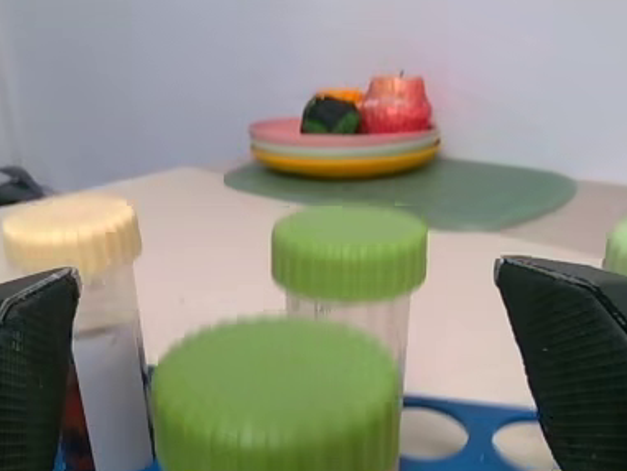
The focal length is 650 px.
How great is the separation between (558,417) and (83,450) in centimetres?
12.9

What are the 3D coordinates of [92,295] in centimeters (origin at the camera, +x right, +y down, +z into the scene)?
(-5.6, 1.5, 16.1)

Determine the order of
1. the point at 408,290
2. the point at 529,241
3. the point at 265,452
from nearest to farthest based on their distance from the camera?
the point at 265,452
the point at 408,290
the point at 529,241

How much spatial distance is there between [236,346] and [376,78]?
611 millimetres

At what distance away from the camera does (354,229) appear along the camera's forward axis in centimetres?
14.6

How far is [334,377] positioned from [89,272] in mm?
89

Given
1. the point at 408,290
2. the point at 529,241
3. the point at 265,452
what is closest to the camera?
the point at 265,452

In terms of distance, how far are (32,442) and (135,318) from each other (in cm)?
10.1

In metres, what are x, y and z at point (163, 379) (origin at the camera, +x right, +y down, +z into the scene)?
(-0.020, 0.019, 0.085)

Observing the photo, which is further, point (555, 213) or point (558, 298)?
point (555, 213)

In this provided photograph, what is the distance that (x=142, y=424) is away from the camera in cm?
17.7

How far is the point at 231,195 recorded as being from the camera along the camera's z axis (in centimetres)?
60.7

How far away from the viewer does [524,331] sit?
101mm

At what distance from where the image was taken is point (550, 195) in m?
0.556

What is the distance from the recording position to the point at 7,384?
0.226 feet

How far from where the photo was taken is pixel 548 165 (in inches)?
24.29

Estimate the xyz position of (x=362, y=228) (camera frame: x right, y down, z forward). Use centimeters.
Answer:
(1.1, -0.1, 14.8)

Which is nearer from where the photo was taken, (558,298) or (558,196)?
(558,298)

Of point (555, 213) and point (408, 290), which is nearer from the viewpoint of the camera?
point (408, 290)

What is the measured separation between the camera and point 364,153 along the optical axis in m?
0.617

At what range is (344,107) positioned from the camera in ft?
2.139

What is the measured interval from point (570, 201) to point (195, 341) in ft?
1.615
